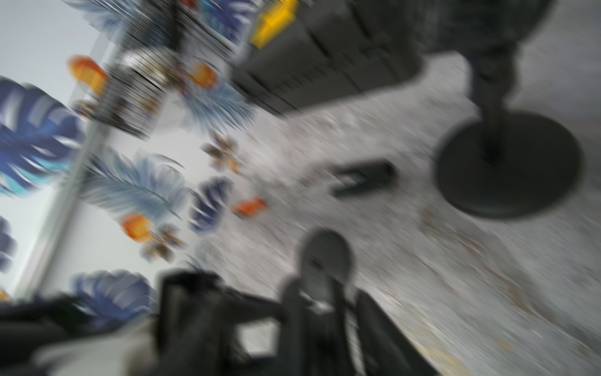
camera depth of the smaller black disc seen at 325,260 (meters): 0.342
